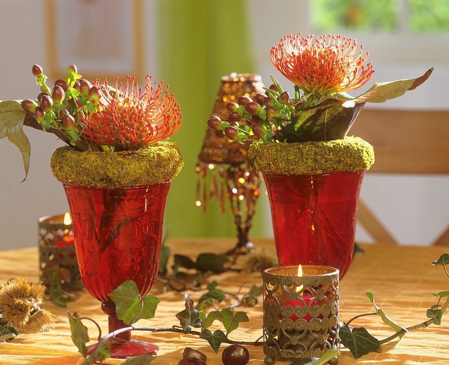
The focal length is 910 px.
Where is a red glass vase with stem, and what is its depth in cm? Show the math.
Pixel: (118, 247)
Opposite edges: (115, 189), (122, 357)
Span in the image = √((122 - 115)² + (357 - 189)²) = 168 px
Real span ≈ 16.8 cm
Distance = focal length · real span / span in the image = 910 · 16.8 / 168 = 91.0 cm
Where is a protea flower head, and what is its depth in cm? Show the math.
Pixel: (321, 64)
Opposite edges: (271, 55), (372, 72)
Span in the image = √((372 - 271)² + (72 - 55)²) = 102 px
Real span ≈ 10.7 cm
Distance = focal length · real span / span in the image = 910 · 10.7 / 102 = 95.5 cm
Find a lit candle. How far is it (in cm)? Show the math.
Pixel: (300, 301)
Opposite edges: (301, 265), (307, 321)
Span in the image = √((307 - 301)² + (321 - 265)²) = 56 px
Real span ≈ 5.3 cm
Distance = focal length · real span / span in the image = 910 · 5.3 / 56 = 86.1 cm
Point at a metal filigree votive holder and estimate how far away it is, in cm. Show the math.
Pixel: (58, 253)
Opposite edges: (50, 216), (66, 289)
Span in the image = √((66 - 50)² + (289 - 216)²) = 75 px
Real span ≈ 9.8 cm
Distance = focal length · real span / span in the image = 910 · 9.8 / 75 = 118.9 cm
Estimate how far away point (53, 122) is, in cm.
88.1
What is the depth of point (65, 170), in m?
0.882
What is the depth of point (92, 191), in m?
0.884
